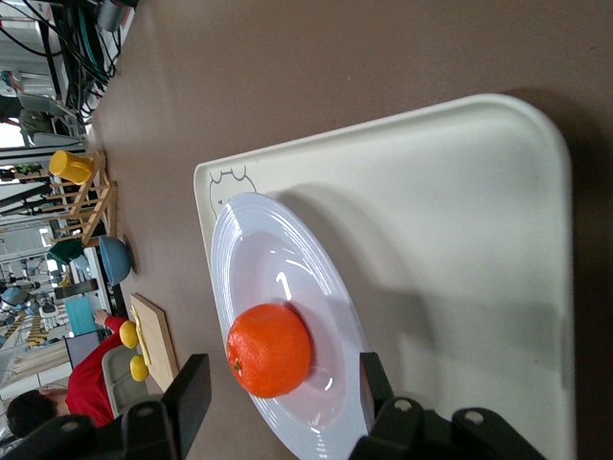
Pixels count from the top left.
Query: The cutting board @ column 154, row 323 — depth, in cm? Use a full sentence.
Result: From where the picture was taken, the cutting board @ column 154, row 323 is about 83.0 centimeters away.
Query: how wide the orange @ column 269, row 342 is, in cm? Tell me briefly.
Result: Edge to edge, the orange @ column 269, row 342 spans 6.8 centimeters.
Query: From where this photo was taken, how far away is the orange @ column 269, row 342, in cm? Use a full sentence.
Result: The distance between the camera and the orange @ column 269, row 342 comes out to 28.2 centimeters.
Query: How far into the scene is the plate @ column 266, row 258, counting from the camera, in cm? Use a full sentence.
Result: Measured from the camera, the plate @ column 266, row 258 is 34.6 centimeters away.
